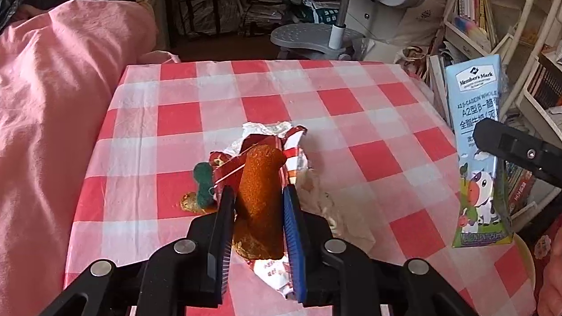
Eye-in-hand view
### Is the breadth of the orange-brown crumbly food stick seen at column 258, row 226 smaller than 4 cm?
Yep

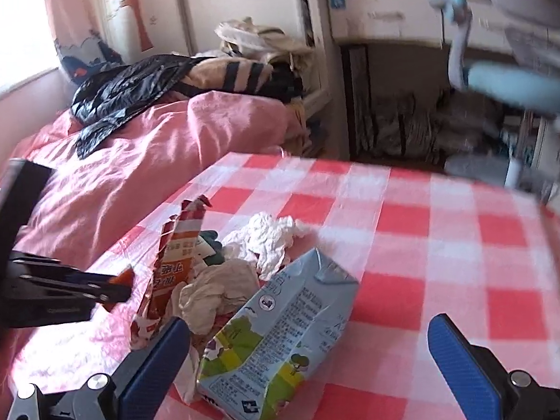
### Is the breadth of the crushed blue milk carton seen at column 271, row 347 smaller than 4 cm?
Nope

